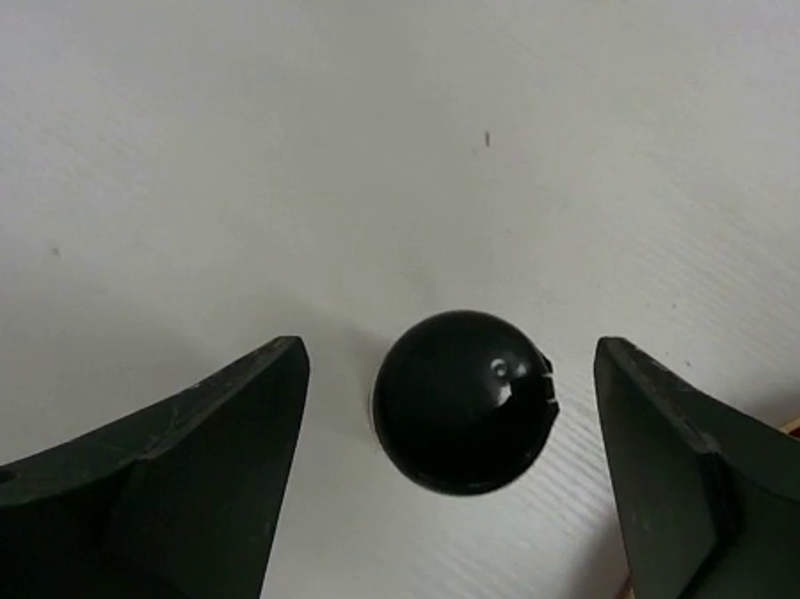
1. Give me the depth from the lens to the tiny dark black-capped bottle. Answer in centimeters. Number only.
15.2
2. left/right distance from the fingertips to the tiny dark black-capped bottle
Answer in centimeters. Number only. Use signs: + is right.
0.4
